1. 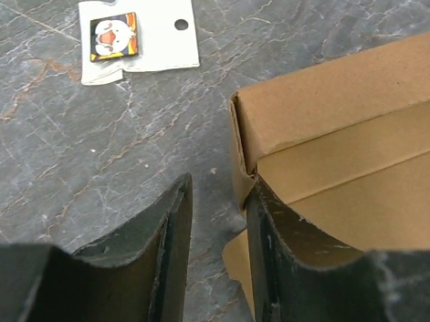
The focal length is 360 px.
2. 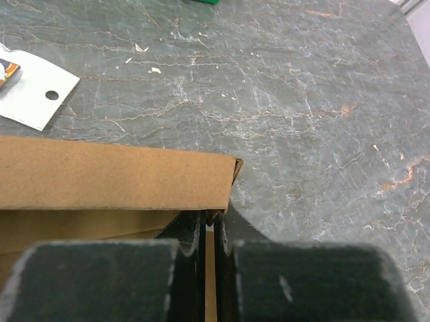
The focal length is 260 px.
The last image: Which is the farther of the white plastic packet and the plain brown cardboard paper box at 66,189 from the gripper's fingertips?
the white plastic packet
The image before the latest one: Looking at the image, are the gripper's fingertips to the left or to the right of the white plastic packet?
right
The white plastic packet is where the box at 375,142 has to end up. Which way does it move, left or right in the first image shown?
left
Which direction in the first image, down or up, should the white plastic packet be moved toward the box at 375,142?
down
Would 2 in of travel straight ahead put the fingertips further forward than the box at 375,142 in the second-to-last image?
yep
